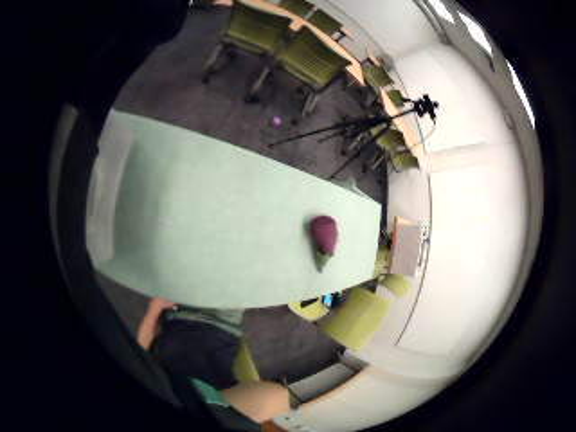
In this image, the depth of the spot at (229, 202) is roughly 0.305 m.
